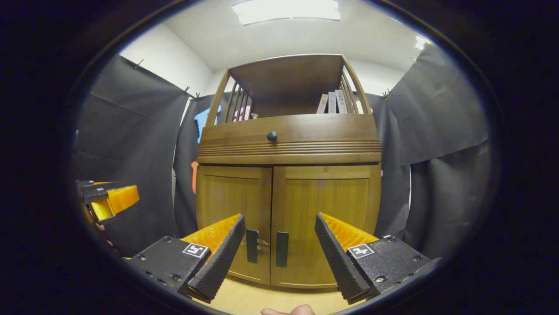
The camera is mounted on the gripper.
Looking at this photo, what's the depth of the wooden shoe cabinet at (288, 210), in inches?
12.8 in

Camera distance of the spot at pixel (327, 243), in inches?
3.7 in

Does the gap between the lens and the black knob at (272, 137) exceed 6.9 in?
yes

What's the straight distance from the black knob at (272, 137) over to the wooden shoe cabinet at (288, 210), in inches?
8.3 in

